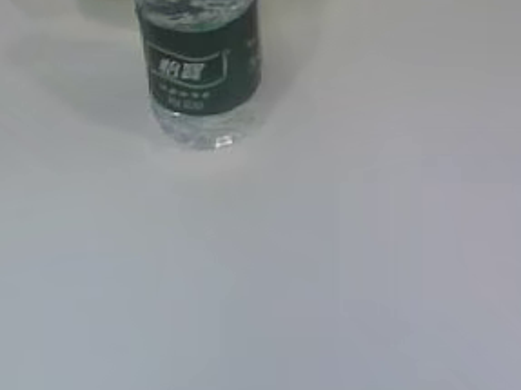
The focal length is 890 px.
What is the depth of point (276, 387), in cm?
38.3
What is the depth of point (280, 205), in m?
0.447
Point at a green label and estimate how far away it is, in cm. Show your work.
Position in the image: (202, 71)
Endpoints: (149, 69), (259, 54)
Size in pixels = sqrt((259 - 149)^2 + (69 - 54)^2) = 111 px
True size ≈ 5.5 cm
Depth = focal length * true size / size in pixels = 890 * 5.5 / 111 = 44.1 cm
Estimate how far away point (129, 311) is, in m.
0.414
